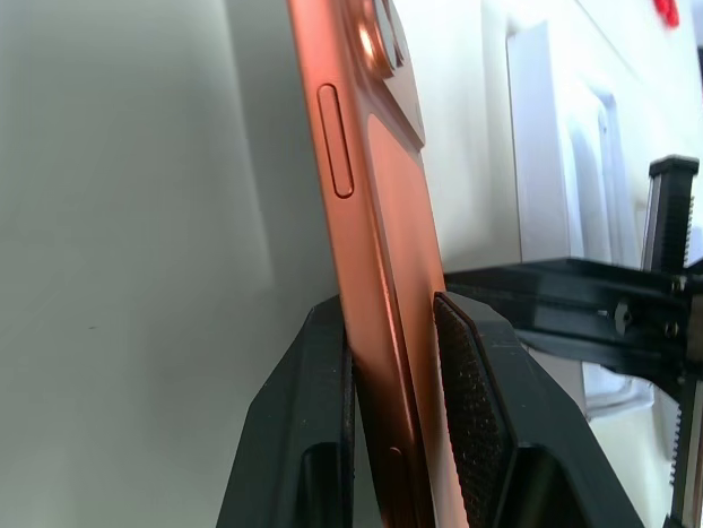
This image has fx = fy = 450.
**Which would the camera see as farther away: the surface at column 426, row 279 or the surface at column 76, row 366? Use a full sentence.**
When the surface at column 426, row 279 and the surface at column 76, row 366 are compared by camera distance, the farther is the surface at column 426, row 279.

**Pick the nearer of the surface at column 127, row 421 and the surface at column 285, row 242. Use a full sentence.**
In the depth comparison of the surface at column 127, row 421 and the surface at column 285, row 242, the closer one is the surface at column 127, row 421.

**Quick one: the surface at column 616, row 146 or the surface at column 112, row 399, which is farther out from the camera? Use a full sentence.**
Comparing the surface at column 112, row 399 with the surface at column 616, row 146, the object at greater depth is the surface at column 616, row 146.

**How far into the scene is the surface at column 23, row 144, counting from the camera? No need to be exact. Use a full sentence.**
In this image, the depth of the surface at column 23, row 144 is roughly 8 centimeters.

